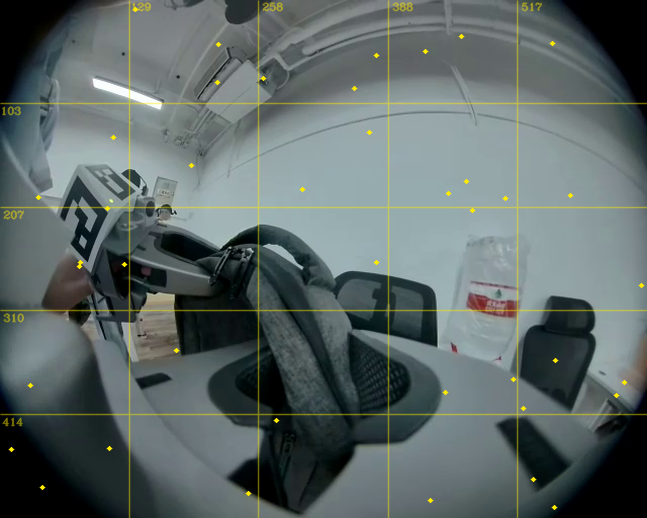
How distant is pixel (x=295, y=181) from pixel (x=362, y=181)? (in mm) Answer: 511mm.
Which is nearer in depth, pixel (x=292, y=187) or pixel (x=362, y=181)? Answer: Pixel (x=362, y=181).
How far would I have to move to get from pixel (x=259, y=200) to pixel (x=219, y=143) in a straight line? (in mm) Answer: 2222mm.
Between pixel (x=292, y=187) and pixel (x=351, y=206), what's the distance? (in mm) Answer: 506mm.
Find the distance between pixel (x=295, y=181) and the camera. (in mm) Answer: 1049mm.
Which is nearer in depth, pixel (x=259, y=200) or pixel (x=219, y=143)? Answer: Pixel (x=259, y=200).
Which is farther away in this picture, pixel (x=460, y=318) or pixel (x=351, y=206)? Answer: Pixel (x=351, y=206).
